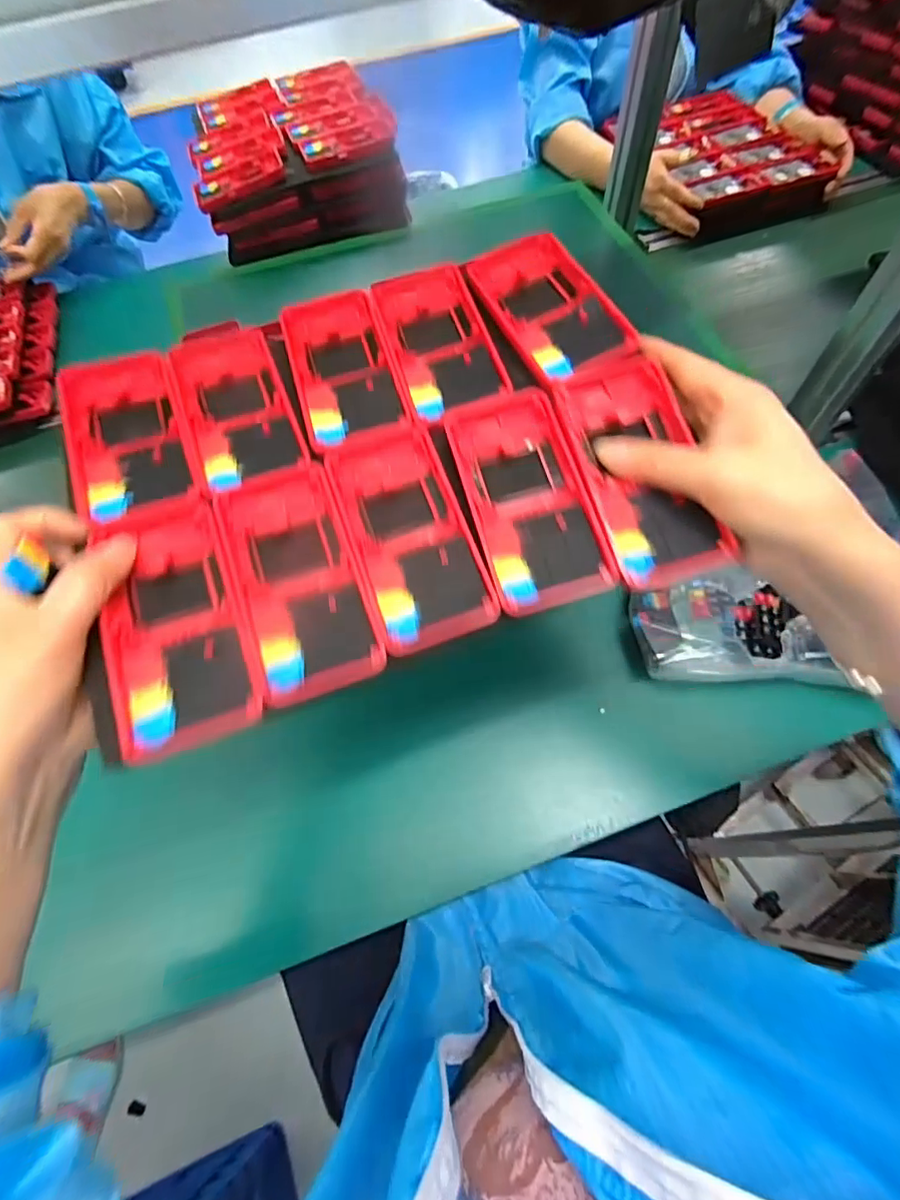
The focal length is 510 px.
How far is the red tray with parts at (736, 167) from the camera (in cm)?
90.3
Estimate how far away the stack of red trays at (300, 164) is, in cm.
76.9
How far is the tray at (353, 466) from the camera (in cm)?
29.5
